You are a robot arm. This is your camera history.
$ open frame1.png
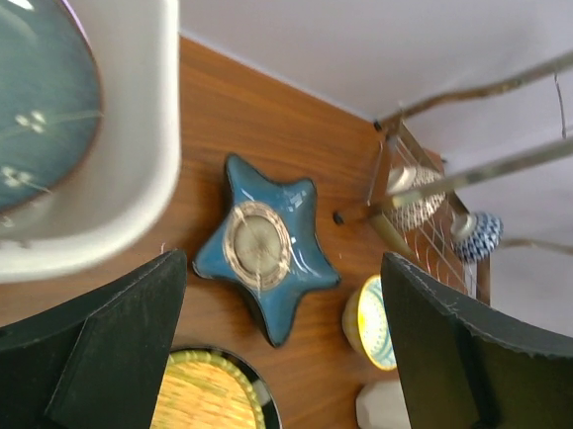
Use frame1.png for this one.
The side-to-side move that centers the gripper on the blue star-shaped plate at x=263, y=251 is 40mm to the left.
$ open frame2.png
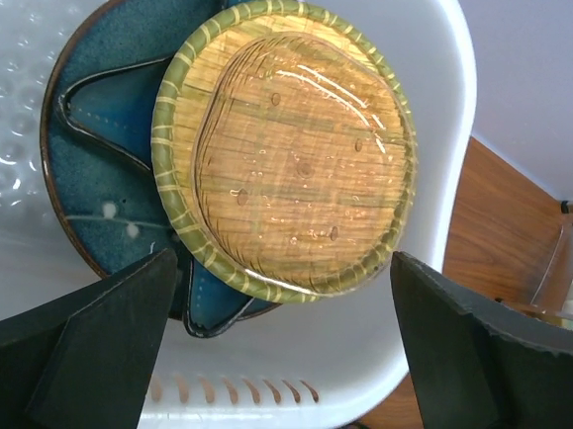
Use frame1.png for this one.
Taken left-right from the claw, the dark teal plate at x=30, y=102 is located 181mm to the left.
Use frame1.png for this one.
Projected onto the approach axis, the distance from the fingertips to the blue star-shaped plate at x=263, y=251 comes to 182mm.
